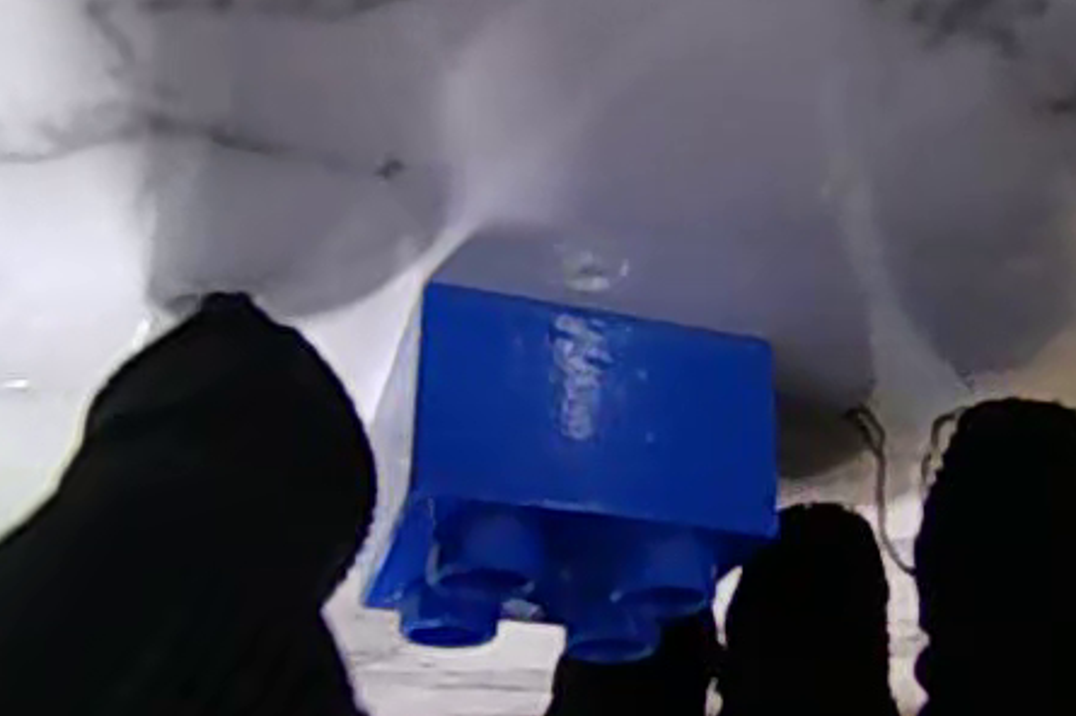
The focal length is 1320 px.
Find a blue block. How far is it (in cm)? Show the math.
Position in the image: (586, 501)
Endpoints: (410, 460), (775, 522)
Span in the image = √((775 − 410)² + (522 − 460)²) = 370 px
Actual span ≈ 3.1 cm
Distance = focal length × actual span ÷ span in the image = 1320 × 3.1 ÷ 370 = 11.1 cm
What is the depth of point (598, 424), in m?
0.110
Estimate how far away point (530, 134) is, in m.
0.093
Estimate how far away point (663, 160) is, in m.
0.096
